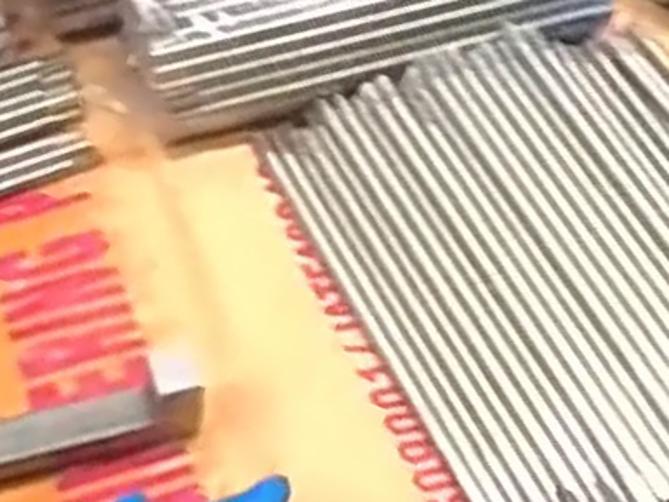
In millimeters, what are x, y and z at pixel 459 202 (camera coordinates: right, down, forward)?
(56, -22, 581)

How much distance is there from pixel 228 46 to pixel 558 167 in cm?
16.4

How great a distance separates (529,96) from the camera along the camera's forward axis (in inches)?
23.86

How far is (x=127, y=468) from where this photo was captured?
49.8cm

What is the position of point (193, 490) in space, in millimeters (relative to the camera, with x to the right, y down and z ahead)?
(-58, 98, 495)

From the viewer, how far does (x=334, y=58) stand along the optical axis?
0.598 meters

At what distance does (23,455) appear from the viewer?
48.8cm

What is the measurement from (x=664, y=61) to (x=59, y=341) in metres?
0.341

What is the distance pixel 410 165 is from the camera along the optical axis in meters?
0.589

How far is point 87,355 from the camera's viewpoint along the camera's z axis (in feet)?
1.729

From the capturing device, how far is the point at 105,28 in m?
0.622

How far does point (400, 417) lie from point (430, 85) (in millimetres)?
167

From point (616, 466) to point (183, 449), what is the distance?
0.581ft

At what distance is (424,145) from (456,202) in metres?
0.032

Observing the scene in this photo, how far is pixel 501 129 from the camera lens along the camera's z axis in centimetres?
59.5

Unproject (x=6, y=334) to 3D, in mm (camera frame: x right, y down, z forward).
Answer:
(-143, 36, 526)

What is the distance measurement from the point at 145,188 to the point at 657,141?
0.818ft

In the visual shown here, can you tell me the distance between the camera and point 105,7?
0.600m
